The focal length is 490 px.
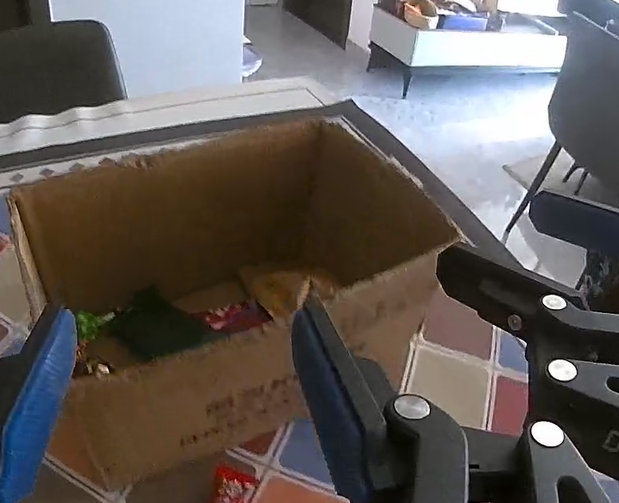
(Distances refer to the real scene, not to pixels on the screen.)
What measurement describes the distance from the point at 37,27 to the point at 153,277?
1.590 feet

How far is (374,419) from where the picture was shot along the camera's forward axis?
0.279ft

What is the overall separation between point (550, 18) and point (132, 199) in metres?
3.602

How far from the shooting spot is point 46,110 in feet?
1.963

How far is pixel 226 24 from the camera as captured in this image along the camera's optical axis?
4.544 ft

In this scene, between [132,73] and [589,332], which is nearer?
[589,332]

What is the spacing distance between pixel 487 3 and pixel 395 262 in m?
2.648

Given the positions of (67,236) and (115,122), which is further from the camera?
(115,122)

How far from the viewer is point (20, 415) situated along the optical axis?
74mm

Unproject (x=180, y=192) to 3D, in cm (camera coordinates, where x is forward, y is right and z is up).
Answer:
(31.6, -8.7, 3.9)

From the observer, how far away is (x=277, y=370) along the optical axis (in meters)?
0.247

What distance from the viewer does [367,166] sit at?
33.4cm

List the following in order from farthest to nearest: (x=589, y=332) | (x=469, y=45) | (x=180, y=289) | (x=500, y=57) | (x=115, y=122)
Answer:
1. (x=500, y=57)
2. (x=469, y=45)
3. (x=115, y=122)
4. (x=180, y=289)
5. (x=589, y=332)

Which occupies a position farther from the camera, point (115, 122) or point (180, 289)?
point (115, 122)

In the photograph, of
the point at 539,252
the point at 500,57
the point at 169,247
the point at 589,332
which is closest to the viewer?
the point at 589,332

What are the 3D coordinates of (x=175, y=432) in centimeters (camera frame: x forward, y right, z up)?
(24.0, -6.6, -9.8)

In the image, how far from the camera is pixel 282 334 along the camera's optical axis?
0.725 feet

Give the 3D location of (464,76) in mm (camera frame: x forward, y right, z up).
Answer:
(2785, 1014, 1027)

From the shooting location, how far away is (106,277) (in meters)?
0.330

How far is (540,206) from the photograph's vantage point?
0.190 meters

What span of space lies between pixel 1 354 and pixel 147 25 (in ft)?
4.001

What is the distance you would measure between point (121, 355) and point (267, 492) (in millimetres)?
147

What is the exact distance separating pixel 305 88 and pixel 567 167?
1.930 m
